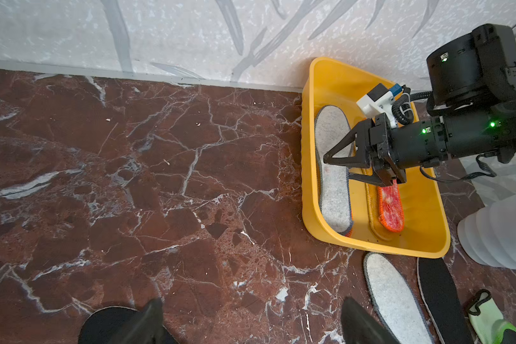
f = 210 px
**Could you tell me how far to the left or right the storage box at (308, 182) is from the fingers? (Unit: cm)**
Right by 8.4 centimeters

**Could you tell me how far to the left or right the boxed grey insole at (333, 190) is from the fingers? (Unit: cm)**
Right by 13.7 centimeters

**Could you tell me how far to the left or right the loose grey insole at (399, 302) is from the fingers? (Unit: cm)**
Right by 23.9 centimeters

**Could you tell me how far to the left or right the red-white mottled insole at (391, 209) is from the fingers? (Unit: cm)**
Right by 25.6 centimeters

